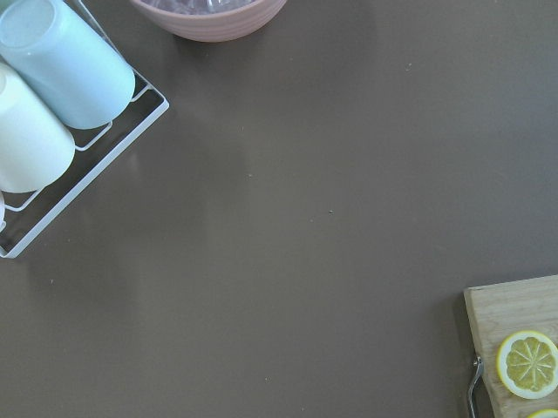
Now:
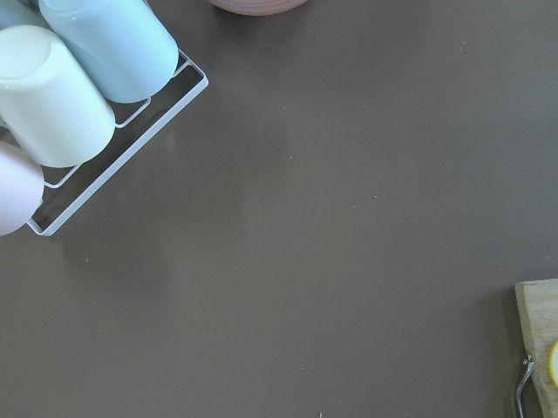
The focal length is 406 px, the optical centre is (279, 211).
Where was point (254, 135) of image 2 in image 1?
[214, 155]
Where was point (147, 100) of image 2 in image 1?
[109, 124]
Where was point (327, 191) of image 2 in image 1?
[285, 206]
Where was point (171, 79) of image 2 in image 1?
[131, 103]
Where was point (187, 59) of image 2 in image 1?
[148, 83]
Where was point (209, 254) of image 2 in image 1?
[173, 272]
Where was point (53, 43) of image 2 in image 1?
[8, 77]
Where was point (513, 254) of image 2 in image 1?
[461, 261]
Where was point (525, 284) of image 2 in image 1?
[472, 289]
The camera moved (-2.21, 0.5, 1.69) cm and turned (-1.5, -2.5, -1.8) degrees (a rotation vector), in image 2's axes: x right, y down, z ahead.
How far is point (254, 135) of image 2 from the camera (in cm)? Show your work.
In image 1: (214, 155)
Lens distortion: small
With the camera's turn undone = (214, 155) rotated by (1.5, 2.5, 1.8) degrees = (234, 143)
Parallax in x = 234 − 254 = -20 px
Pixels from centre = 234 − 279 = -45 px
Depth = (focal length × move right − pixels from centre × move ahead) ÷ parallax = (406 × (-2.21) − (-45) × 1.69) ÷ (-20) = (-897.26 − (-76.05)) ÷ (-20) = -821.21 ÷ (-20) = 41.1 cm
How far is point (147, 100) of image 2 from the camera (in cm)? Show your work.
In image 1: (109, 124)
Lens distortion: small
With the camera's turn undone = (109, 124) rotated by (1.5, 2.5, 1.8) degrees = (131, 109)
Parallax in x = 131 − 147 = -16 px
Pixels from centre = 131 − 279 = -148 px
Depth = (focal length × move right − pixels from centre × move ahead) ÷ parallax = (406 × (-2.21) − (-148) × 1.69) ÷ (-16) = (-897.26 − (-250.12)) ÷ (-16) = -647.14 ÷ (-16) = 40.4 cm
